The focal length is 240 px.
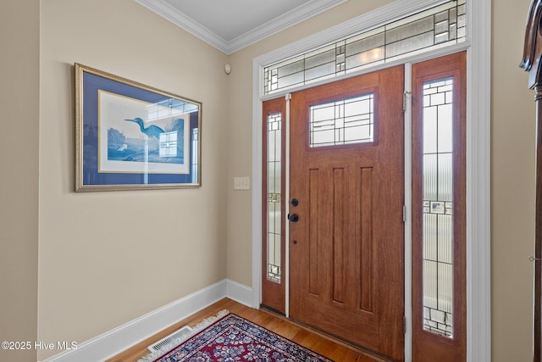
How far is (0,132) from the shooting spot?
877 millimetres

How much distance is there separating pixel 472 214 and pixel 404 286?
2.11ft

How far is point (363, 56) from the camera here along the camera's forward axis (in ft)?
6.15

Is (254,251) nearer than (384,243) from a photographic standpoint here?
No

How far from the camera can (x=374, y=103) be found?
1797 mm

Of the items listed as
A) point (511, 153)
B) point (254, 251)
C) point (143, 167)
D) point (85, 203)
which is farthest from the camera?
point (254, 251)

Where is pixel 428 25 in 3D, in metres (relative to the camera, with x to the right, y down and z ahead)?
(1.06, -1.05, 1.62)

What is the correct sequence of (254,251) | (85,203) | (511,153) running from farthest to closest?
(254,251), (85,203), (511,153)

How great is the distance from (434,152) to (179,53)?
226cm

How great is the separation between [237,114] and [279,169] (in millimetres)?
826

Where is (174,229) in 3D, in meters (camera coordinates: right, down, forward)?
(-0.88, 0.44, 2.21)

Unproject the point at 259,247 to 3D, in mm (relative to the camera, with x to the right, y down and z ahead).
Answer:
(-116, 667, 2428)

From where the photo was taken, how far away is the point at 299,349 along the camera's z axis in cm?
183

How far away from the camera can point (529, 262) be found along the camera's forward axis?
130 centimetres

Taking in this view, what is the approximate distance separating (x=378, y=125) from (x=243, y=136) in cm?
135

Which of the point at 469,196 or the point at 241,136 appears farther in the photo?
the point at 241,136

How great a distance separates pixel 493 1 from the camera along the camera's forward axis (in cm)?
138

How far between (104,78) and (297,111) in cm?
151

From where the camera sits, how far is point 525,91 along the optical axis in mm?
1318

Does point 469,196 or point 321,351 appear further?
point 321,351

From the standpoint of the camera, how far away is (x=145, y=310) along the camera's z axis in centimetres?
199

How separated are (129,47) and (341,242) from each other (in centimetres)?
229

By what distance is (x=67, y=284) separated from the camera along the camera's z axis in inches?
61.9
